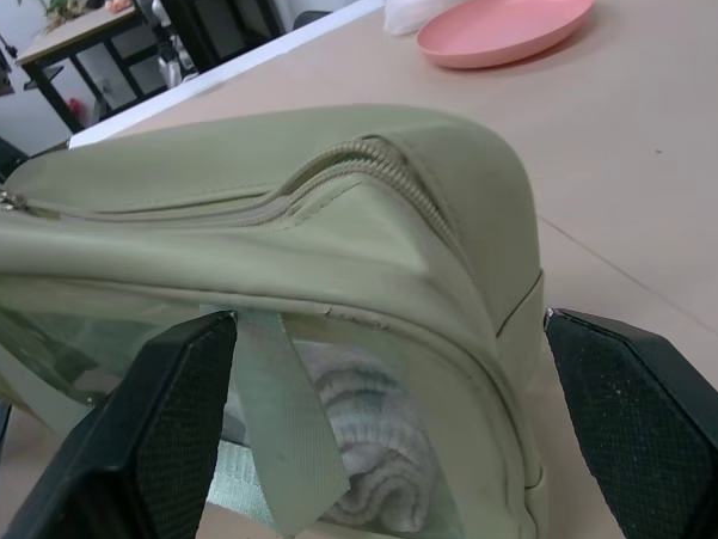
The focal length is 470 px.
The spot at [644, 360] or the spot at [643, 291]: which one is nearer the camera? Reply in plain English. Of the spot at [643, 291] and the spot at [644, 360], the one nearer the lens is the spot at [644, 360].
What's the depth to the spot at [456, 48] in m? Reply in plain English. The range from the camera to the spot at [456, 48] is 0.55 meters.
Tell me the distance between the spot at [456, 48] and the spot at [241, 313]. Measure in m. Reply in plain English. Measured in 3D, the distance from the spot at [456, 48] to the spot at [241, 313] is 0.54 meters.
The spot at [159, 135]: less than 0.1 meters from camera? Reply YES or NO. NO
Between the spot at [514, 457] and the spot at [372, 494], which is further from where the shot was taken? Reply in plain English. Of the spot at [372, 494] and the spot at [514, 457], the camera is farther from the spot at [372, 494].
